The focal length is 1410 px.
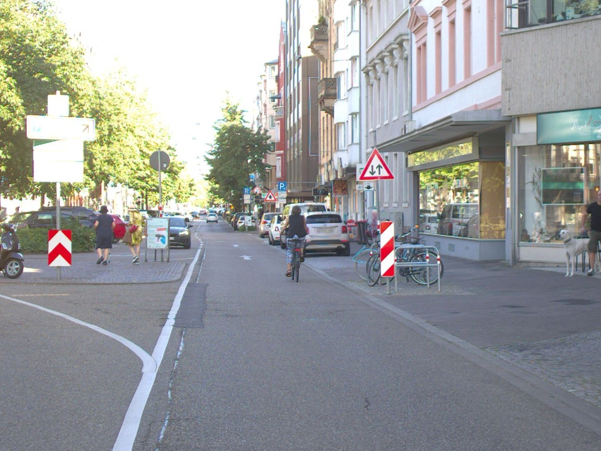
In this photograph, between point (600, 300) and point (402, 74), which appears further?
point (402, 74)

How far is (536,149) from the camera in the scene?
33890mm

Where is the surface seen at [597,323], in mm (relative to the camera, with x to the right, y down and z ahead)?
(3806, 1242, 17957)

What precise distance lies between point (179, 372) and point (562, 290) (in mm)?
12824

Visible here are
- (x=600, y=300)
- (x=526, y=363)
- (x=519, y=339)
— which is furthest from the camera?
(x=600, y=300)

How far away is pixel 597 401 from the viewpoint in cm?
1101

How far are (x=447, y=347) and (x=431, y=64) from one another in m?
36.4

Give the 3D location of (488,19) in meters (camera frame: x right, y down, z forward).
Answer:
(5.28, -5.75, 39.47)

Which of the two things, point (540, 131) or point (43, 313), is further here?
point (540, 131)

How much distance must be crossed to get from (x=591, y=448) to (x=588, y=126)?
23.3 m

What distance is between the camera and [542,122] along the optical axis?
33.3m

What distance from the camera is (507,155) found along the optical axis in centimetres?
3866

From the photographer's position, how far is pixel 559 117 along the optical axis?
32.3 meters

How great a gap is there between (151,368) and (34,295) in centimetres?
1082

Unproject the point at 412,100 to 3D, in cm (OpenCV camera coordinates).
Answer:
(444, -492, 5566)

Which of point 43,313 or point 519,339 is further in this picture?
point 43,313

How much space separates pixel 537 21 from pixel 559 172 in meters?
3.81

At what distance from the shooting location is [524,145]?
1361 inches

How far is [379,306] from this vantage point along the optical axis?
21794 millimetres

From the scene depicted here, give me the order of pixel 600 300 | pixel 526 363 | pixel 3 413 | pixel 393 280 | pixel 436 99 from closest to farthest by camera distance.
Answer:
pixel 3 413, pixel 526 363, pixel 600 300, pixel 393 280, pixel 436 99

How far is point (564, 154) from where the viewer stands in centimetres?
3373

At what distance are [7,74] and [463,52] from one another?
679 inches

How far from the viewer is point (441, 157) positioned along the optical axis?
153ft
